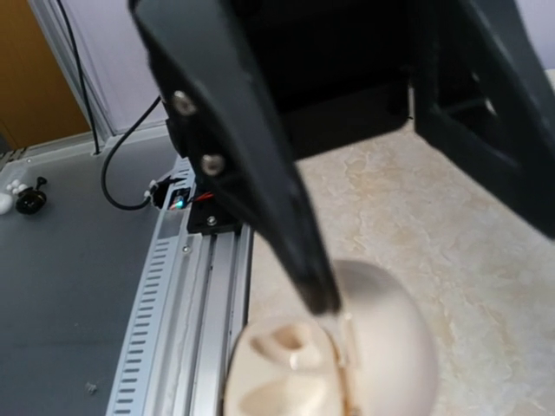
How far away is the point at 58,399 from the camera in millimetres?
400

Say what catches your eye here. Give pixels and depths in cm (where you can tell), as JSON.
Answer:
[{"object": "slotted metal rail", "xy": [192, 295], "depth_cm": 46.9}, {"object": "grey floor", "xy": [78, 269], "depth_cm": 54.1}, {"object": "case", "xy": [390, 339]}]

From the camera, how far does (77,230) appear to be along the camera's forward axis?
0.604 m

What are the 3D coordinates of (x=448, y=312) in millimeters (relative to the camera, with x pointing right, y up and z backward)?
(161, -96, -385)

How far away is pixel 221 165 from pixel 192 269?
1.281ft

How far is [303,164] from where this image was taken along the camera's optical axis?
602 mm

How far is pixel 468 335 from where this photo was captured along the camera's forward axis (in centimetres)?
36.3

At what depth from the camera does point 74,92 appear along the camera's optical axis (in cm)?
72.0

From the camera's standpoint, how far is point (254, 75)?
0.280 ft

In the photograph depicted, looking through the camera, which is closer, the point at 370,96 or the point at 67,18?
the point at 370,96

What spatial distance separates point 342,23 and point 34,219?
67.1 cm

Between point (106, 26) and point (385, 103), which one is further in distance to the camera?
point (106, 26)

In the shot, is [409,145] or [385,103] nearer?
[385,103]

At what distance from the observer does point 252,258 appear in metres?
0.492

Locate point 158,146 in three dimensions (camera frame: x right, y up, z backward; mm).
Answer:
(-194, 105, -731)

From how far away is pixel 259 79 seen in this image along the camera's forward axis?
0.283 ft

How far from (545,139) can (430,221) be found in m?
0.416

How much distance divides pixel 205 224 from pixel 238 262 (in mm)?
74
